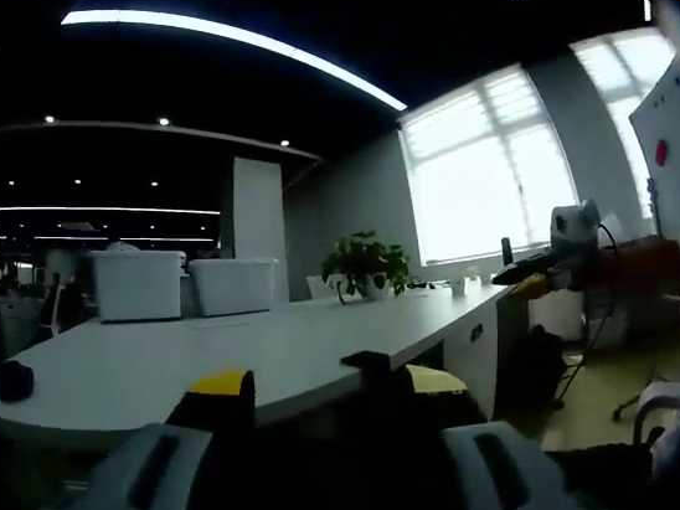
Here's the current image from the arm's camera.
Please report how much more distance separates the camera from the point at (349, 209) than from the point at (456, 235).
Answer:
1.11 m.
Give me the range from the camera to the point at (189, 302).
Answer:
1.00 m.
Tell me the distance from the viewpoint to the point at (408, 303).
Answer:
0.90 m.
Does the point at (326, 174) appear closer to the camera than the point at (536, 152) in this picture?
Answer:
No.
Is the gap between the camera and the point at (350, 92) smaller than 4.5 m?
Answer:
Yes.
